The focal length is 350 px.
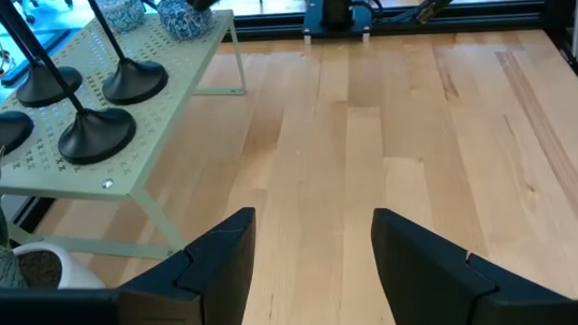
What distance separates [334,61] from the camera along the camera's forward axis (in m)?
0.609

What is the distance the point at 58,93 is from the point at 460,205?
0.456 m

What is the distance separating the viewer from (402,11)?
0.664m

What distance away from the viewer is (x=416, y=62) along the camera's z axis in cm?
58.4

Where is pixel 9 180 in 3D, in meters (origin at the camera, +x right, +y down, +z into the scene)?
(-0.242, 0.016, 0.291)

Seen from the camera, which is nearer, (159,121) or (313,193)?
(159,121)

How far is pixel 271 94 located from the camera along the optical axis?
22.21 inches

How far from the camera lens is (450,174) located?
16.57 inches

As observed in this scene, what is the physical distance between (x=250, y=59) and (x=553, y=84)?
1.590 ft

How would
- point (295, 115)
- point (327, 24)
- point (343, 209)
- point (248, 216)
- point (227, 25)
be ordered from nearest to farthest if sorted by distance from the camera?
point (248, 216) → point (343, 209) → point (227, 25) → point (295, 115) → point (327, 24)

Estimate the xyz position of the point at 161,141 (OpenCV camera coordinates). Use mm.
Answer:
(-115, -19, 309)

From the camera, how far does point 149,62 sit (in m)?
0.377

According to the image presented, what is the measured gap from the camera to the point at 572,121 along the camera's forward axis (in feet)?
1.506

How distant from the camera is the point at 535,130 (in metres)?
0.456

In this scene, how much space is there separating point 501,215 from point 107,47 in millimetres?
511

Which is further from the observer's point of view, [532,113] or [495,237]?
[532,113]

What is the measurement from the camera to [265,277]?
355 mm

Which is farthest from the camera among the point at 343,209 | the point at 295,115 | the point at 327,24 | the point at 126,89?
the point at 327,24

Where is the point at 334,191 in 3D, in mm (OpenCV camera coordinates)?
(54, 35, 420)

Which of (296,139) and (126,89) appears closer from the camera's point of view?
(126,89)

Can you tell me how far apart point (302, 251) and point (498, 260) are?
0.633ft

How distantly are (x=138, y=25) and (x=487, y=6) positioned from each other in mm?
608

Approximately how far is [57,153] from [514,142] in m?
0.516
